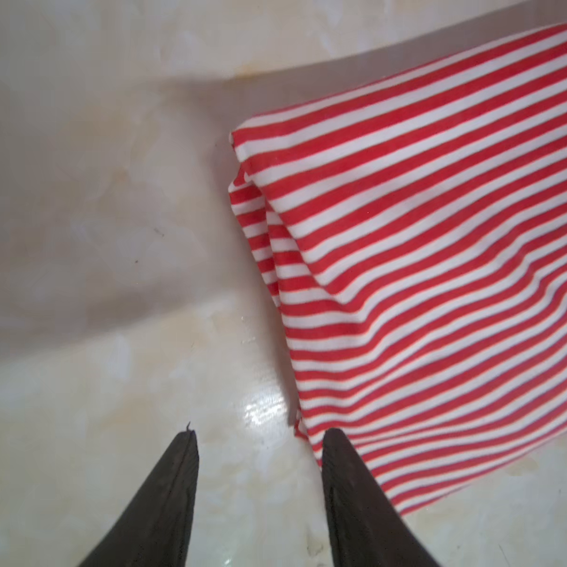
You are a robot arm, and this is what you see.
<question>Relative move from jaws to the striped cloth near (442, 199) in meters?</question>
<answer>0.080 to the right, then 0.054 up, then 0.069 forward</answer>
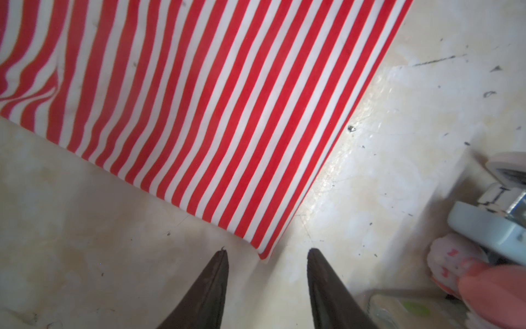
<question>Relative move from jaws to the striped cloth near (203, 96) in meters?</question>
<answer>0.033 to the left, then 0.071 up, then 0.044 forward</answer>
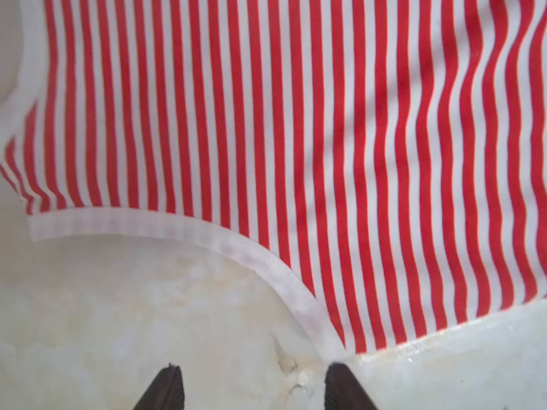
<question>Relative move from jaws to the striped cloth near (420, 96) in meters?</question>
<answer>0.079 to the right, then 0.056 up, then 0.094 forward</answer>
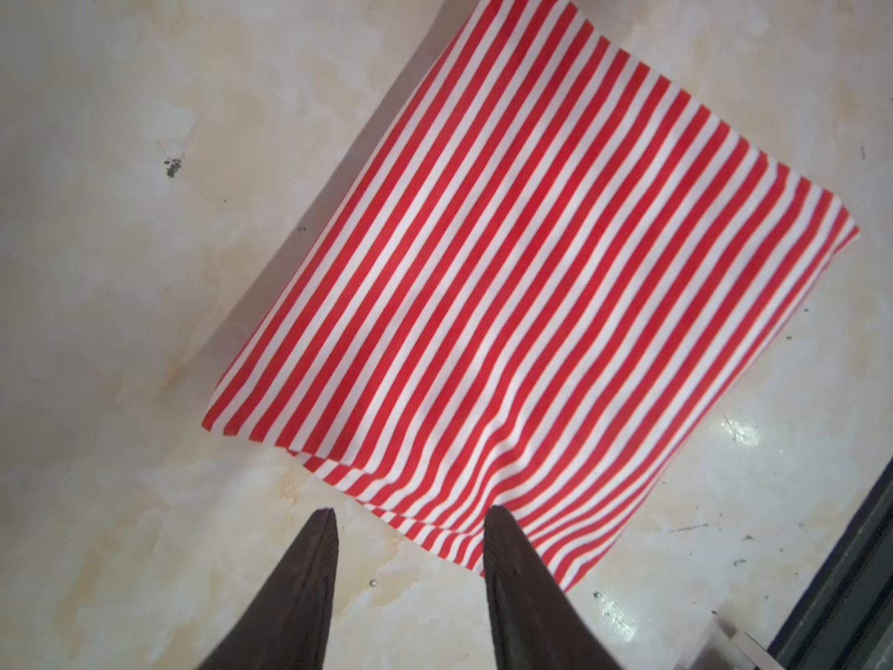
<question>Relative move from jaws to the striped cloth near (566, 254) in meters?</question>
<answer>0.072 to the right, then 0.039 up, then 0.097 forward</answer>
